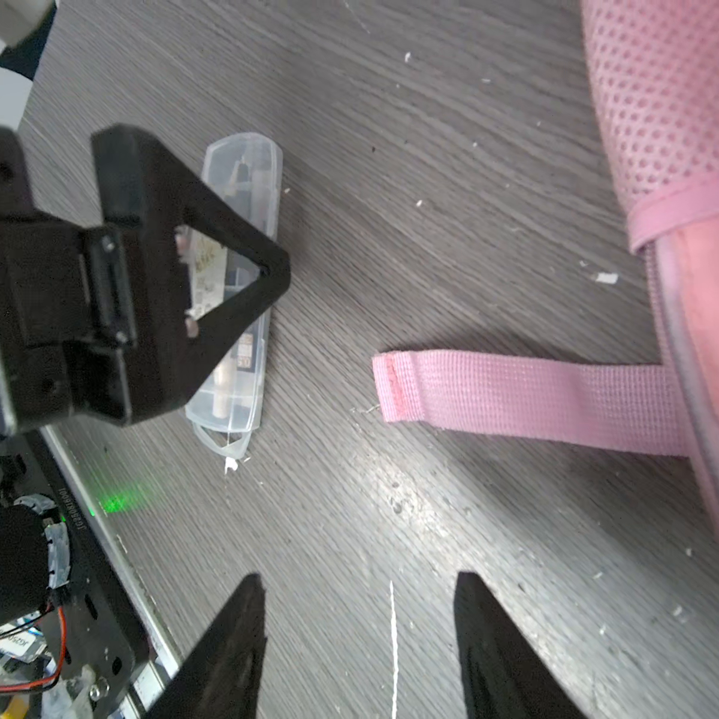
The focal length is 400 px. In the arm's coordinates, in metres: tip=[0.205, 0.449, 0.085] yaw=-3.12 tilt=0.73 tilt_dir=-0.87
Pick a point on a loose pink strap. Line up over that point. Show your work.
Loose pink strap: at (529, 399)
Where the gripper would land: (447, 516)
Error right in the picture ≈ 0.032 m
Error up in the picture ≈ 0.041 m
Picture right, in the arm's axes = (cos(yaw), sin(yaw)) = (cos(-3.12), sin(-3.12)) = (-1.000, -0.022)
Picture up, in the arm's axes = (-sin(yaw), cos(yaw)) = (0.022, -1.000)
Move = error right · picture right + error up · picture up = 0.032 · (-1.000, -0.022) + 0.041 · (0.022, -1.000) = (-0.031, -0.042) m
New position = tip + move = (0.205, 0.449) + (-0.031, -0.042) = (0.174, 0.407) m
Distance to move = √((-0.031)² + (-0.042)²) = 0.052 m
Lined up before the move (within 0.02 m)? 0.052 ≥ 0.02, so no
